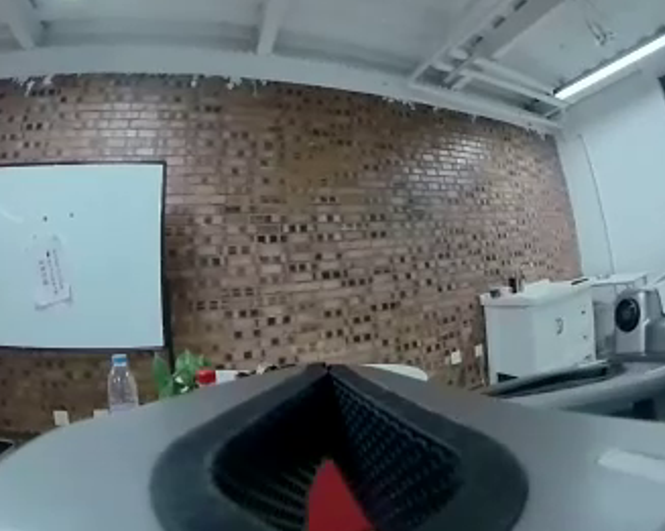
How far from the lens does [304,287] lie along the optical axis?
6.284ft

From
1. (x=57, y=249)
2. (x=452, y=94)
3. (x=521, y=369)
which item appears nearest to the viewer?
(x=57, y=249)

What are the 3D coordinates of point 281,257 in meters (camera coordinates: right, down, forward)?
(-0.314, -0.047, 1.877)

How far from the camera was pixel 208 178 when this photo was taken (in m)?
1.737

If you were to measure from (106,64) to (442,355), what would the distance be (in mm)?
3187

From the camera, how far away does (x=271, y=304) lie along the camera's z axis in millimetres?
1835

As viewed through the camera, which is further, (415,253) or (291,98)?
(415,253)

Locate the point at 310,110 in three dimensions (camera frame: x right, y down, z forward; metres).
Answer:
(-0.159, -1.110, 2.017)

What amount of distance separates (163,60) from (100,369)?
200.9 centimetres

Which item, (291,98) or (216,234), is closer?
(216,234)

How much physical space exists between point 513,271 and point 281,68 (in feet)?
8.736

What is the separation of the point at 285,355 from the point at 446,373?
1.259 m

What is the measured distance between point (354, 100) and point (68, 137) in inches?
80.30

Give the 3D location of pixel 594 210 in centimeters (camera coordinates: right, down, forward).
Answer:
(307.1, -53.9, 292.4)

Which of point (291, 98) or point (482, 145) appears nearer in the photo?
point (291, 98)

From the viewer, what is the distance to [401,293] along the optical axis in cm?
217.1

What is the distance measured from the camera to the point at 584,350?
228.5cm

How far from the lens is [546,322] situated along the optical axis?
206.2cm

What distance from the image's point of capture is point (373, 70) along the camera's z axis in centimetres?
227.0

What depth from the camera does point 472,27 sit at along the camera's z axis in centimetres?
168.8

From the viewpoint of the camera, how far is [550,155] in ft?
10.300

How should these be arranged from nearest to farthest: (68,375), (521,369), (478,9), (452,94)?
1. (68,375)
2. (478,9)
3. (521,369)
4. (452,94)

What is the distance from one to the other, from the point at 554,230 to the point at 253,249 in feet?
10.414
